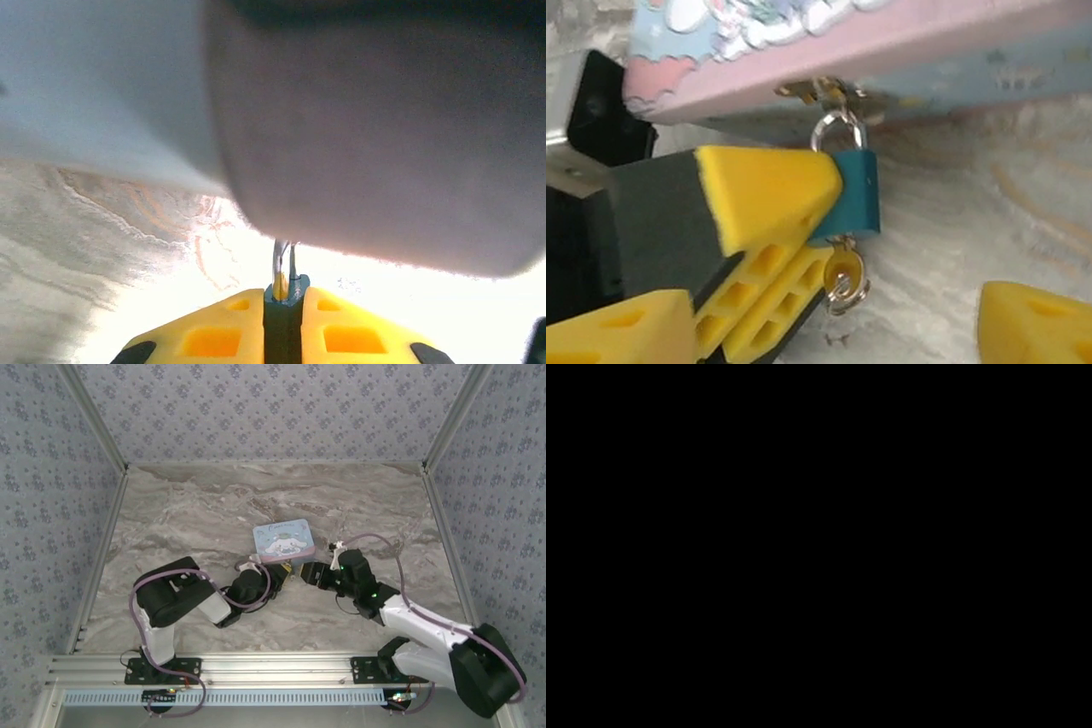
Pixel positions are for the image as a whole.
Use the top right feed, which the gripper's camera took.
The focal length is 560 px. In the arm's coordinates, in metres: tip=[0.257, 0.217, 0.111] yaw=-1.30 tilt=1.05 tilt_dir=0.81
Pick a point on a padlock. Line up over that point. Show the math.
Padlock: pixel (858, 192)
Going straight down, the gripper lands at: (1059, 314)
Error right in the picture ≈ -0.032 m
Error up in the picture ≈ 0.033 m
Picture right, in the arm's axes = (cos(yaw), sin(yaw)) = (cos(-1.30), sin(-1.30)) = (0.267, -0.964)
Picture up, in the arm's axes = (-sin(yaw), cos(yaw)) = (0.964, 0.267)
Move = error right * picture right + error up * picture up = -0.032 * (0.267, -0.964) + 0.033 * (0.964, 0.267) = (0.023, 0.040) m
New position = tip + move = (0.257, 0.217) + (0.023, 0.040) = (0.280, 0.257) m
Distance to move = sqrt(0.023^2 + 0.040^2) = 0.046 m
Lined up already (within 0.02 m)? 0.046 >= 0.02, so no
